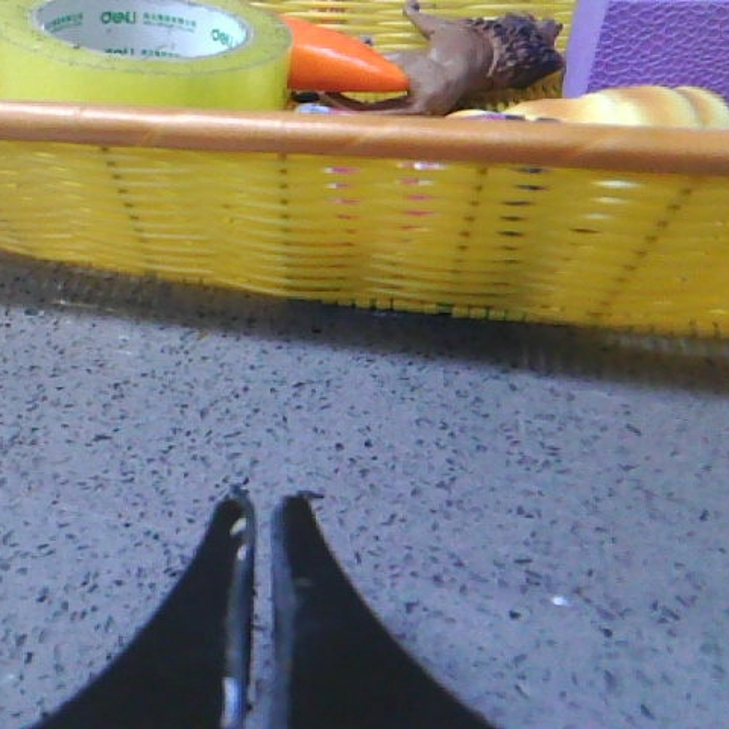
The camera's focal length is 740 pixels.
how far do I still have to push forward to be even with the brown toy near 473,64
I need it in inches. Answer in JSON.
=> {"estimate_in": 10.3}
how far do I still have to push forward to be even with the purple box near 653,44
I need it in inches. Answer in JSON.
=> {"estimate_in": 8.4}
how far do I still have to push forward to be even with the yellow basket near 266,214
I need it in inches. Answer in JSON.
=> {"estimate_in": 3.7}
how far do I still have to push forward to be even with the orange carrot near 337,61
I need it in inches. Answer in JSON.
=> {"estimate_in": 9.7}
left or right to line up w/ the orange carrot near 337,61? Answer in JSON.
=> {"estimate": "right"}
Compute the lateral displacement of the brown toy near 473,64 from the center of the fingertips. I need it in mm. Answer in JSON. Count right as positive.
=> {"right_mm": 101}
